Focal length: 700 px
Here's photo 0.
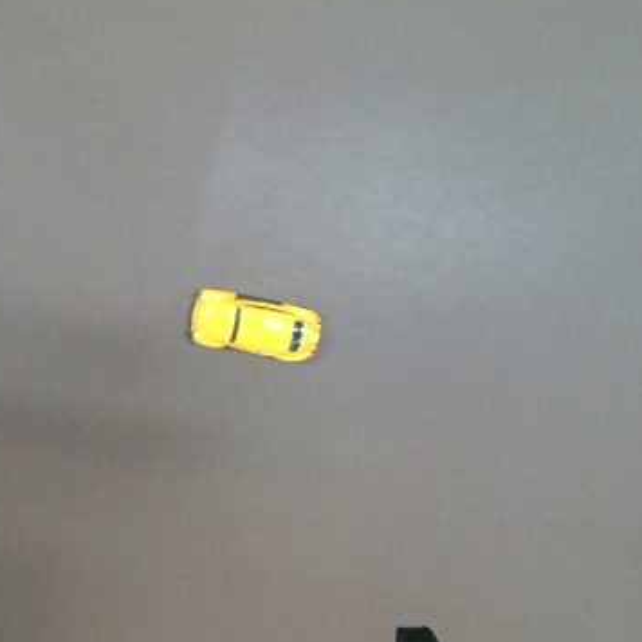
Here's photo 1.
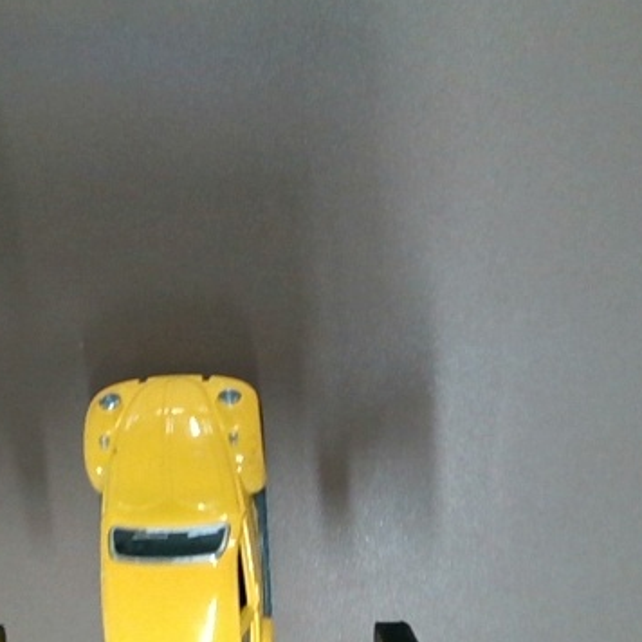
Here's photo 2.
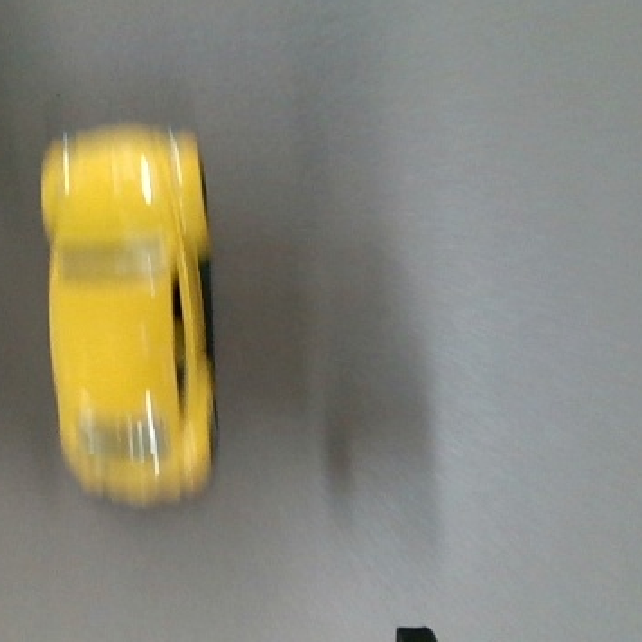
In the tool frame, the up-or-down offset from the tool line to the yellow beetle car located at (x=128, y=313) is 8 centimetres up.
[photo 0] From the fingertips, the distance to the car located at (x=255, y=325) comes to 40 centimetres.
